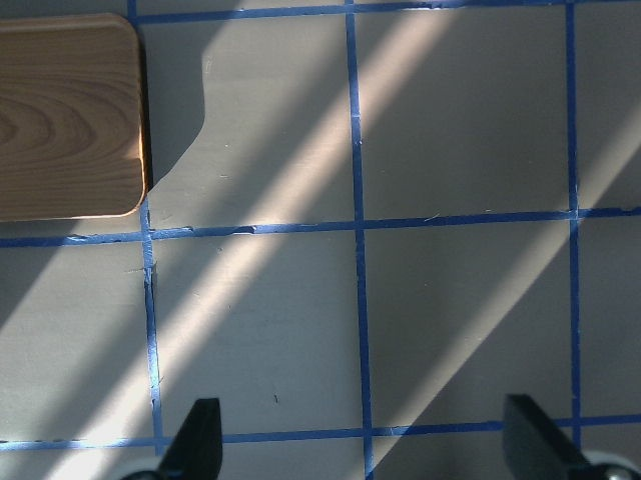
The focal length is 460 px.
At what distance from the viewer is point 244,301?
0.530 m

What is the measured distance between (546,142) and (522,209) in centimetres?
7.9

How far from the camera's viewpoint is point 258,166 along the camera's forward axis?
1.712 feet

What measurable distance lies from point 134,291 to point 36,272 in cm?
11.5

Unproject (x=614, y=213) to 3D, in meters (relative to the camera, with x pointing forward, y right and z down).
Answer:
(0.522, 0.327, -0.029)

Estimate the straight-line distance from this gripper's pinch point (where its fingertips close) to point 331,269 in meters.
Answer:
0.368

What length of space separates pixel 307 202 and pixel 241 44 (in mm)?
190

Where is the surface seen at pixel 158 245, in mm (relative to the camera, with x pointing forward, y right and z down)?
(527, -189, 7)

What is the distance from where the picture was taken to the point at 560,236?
523mm

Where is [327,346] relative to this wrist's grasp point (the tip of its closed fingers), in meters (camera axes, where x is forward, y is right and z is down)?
(0.371, -0.010, 0.065)

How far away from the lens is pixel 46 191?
52.0cm

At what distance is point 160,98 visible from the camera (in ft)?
1.702

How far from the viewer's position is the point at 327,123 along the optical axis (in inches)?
20.44

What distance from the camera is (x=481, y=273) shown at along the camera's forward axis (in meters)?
0.526

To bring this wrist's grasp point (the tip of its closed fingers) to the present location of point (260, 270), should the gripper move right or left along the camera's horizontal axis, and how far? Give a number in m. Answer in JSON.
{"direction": "left", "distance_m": 0.085}

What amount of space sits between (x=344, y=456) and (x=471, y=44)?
491 mm

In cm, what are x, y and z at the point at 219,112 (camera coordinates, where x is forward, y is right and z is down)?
(51.9, -11.8, -14.2)

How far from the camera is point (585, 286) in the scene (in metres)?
0.526

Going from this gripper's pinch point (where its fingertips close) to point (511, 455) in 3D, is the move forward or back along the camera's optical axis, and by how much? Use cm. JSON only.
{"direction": "back", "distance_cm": 2.0}

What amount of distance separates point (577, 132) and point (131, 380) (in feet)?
1.904

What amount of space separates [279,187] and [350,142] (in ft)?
0.307

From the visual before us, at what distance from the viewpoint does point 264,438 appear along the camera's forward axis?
0.537 meters
